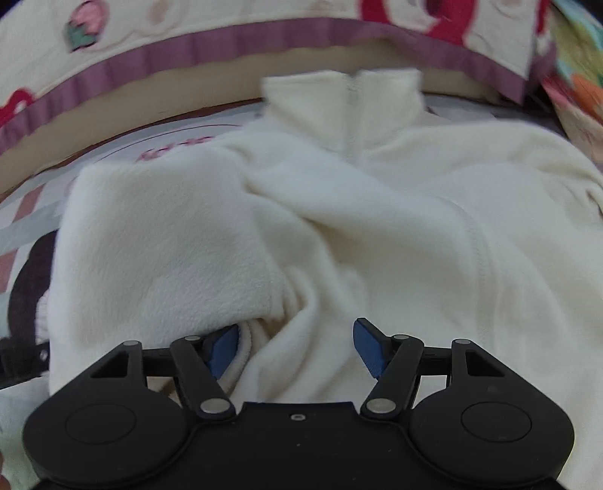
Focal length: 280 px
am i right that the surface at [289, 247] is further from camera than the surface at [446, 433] yes
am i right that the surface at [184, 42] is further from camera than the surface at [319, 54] no
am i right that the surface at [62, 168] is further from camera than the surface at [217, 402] yes
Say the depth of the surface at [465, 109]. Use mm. 316 millimeters
